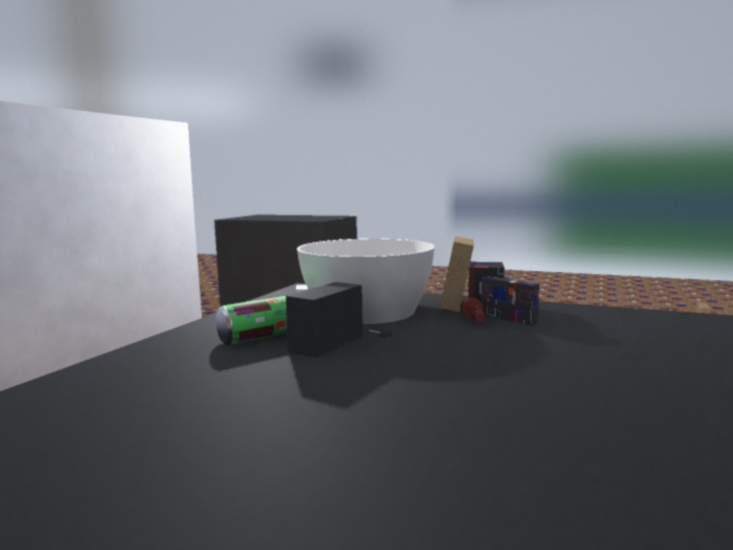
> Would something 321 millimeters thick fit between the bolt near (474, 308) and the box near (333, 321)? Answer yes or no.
no
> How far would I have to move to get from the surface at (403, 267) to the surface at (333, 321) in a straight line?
152 millimeters
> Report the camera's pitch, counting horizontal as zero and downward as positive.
10 deg
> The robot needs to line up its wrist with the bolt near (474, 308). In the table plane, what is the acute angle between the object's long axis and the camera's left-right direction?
90 deg
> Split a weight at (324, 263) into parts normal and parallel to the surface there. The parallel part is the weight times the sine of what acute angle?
84 deg
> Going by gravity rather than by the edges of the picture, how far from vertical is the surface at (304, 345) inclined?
0 deg
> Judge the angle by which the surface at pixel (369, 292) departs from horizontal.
72 deg
